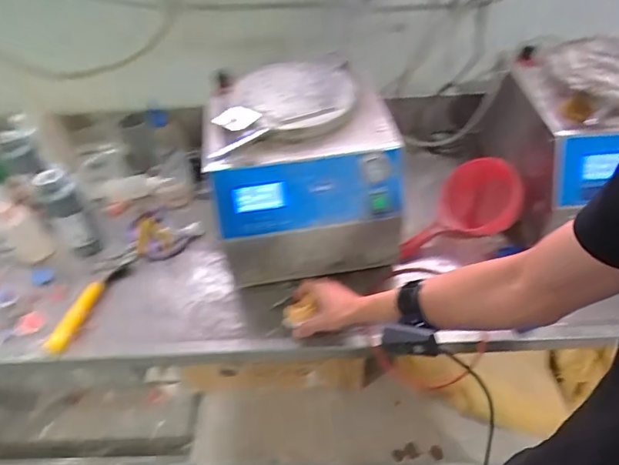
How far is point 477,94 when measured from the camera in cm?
100.6

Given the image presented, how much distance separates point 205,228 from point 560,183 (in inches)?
22.94

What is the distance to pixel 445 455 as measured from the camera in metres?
1.115

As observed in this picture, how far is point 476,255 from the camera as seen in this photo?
842 mm

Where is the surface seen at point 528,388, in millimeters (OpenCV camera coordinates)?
(525, 374, 1060)

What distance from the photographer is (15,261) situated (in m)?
0.910

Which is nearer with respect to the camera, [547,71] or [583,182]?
[583,182]

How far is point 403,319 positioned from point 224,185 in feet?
1.128

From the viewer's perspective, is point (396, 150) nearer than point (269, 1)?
Yes

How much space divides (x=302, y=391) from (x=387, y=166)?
0.728 meters

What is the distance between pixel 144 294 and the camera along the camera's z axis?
793 mm

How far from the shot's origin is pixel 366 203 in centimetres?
71.4

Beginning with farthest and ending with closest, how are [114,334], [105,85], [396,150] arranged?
1. [105,85]
2. [114,334]
3. [396,150]

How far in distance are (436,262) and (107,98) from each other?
915 mm

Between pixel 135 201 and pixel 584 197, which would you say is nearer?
pixel 584 197

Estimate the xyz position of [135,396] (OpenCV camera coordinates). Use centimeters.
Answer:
(-54.1, 51.0, 137.9)

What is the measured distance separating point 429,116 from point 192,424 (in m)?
1.163

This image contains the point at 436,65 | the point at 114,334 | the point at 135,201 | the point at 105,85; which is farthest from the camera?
the point at 105,85

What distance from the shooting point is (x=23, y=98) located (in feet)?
3.792

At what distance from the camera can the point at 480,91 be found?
0.985 meters

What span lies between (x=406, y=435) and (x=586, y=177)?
76.7cm

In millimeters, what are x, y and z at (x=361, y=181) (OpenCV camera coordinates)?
(83, -82, 705)

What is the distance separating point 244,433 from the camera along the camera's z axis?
1.123 metres
